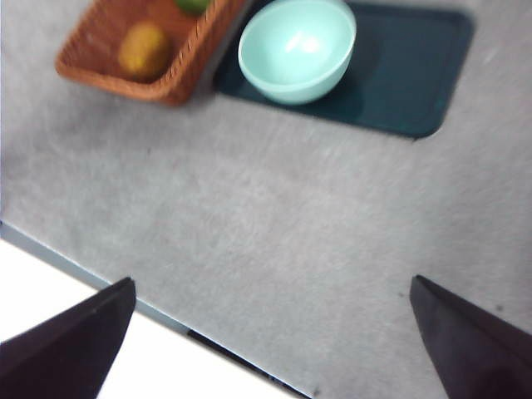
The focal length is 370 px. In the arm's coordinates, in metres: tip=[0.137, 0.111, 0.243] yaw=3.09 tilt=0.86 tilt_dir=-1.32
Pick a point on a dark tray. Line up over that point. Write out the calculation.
Dark tray: pixel (407, 66)
Spot straight below the gripper: (359, 341)
Gap right in the picture ≈ 0.076 m
Gap up in the picture ≈ 0.268 m
Picture right, in the arm's axes = (cos(yaw), sin(yaw)) = (cos(3.09), sin(3.09)) = (-0.999, 0.052)
Picture up, in the arm's axes = (-sin(yaw), cos(yaw)) = (-0.052, -0.999)
Move = gap right × picture right + gap up × picture up = 0.076 × (-0.999, 0.052) + 0.268 × (-0.052, -0.999) = (-0.090, -0.264) m
Goal = tip + move = (0.137, 0.111) + (-0.090, -0.264) = (0.047, -0.153) m
Length of the move = √((-0.090)² + (-0.264)²) = 0.279 m
Lined up to begin with (within 0.02 m)? 0.279 ≥ 0.02, so no
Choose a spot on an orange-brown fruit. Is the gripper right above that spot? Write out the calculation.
Orange-brown fruit: pixel (143, 49)
Spot straight below the gripper: (359, 341)
Gap right in the picture ≈ -0.210 m
Gap up in the picture ≈ 0.318 m
Picture right, in the arm's axes = (cos(yaw), sin(yaw)) = (cos(3.09), sin(3.09)) = (-0.999, 0.052)
Picture up, in the arm's axes = (-sin(yaw), cos(yaw)) = (-0.052, -0.999)
Move = gap right × picture right + gap up × picture up = -0.210 × (-0.999, 0.052) + 0.318 × (-0.052, -0.999) = (0.193, -0.329) m
Goal = tip + move = (0.137, 0.111) + (0.193, -0.329) = (0.330, -0.218) m
Length of the move = √(0.193² + (-0.329)²) = 0.381 m
Lined up (within 0.02 m)? 0.381 ≥ 0.02, so no
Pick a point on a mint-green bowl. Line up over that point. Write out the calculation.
Mint-green bowl: pixel (297, 47)
Spot straight below the gripper: (359, 341)
Gap right in the picture ≈ -0.038 m
Gap up in the picture ≈ 0.314 m
Picture right, in the arm's axes = (cos(yaw), sin(yaw)) = (cos(3.09), sin(3.09)) = (-0.999, 0.052)
Picture up, in the arm's axes = (-sin(yaw), cos(yaw)) = (-0.052, -0.999)
Move = gap right × picture right + gap up × picture up = -0.038 × (-0.999, 0.052) + 0.314 × (-0.052, -0.999) = (0.022, -0.316) m
Goal = tip + move = (0.137, 0.111) + (0.022, -0.316) = (0.159, -0.205) m
Length of the move = √(0.022² + (-0.316)²) = 0.317 m
Lined up to begin with (within 0.02 m)? 0.317 ≥ 0.02, so no
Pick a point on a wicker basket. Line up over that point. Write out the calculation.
Wicker basket: pixel (179, 79)
Spot straight below the gripper: (359, 341)
Gap right in the picture ≈ -0.158 m
Gap up in the picture ≈ 0.261 m
Picture right, in the arm's axes = (cos(yaw), sin(yaw)) = (cos(3.09), sin(3.09)) = (-0.999, 0.052)
Picture up, in the arm's axes = (-sin(yaw), cos(yaw)) = (-0.052, -0.999)
Move = gap right × picture right + gap up × picture up = -0.158 × (-0.999, 0.052) + 0.261 × (-0.052, -0.999) = (0.144, -0.269) m
Goal = tip + move = (0.137, 0.111) + (0.144, -0.269) = (0.281, -0.158) m
Length of the move = √(0.144² + (-0.269)²) = 0.305 m
Lined up to begin with (within 0.02 m)? 0.305 ≥ 0.02, so no
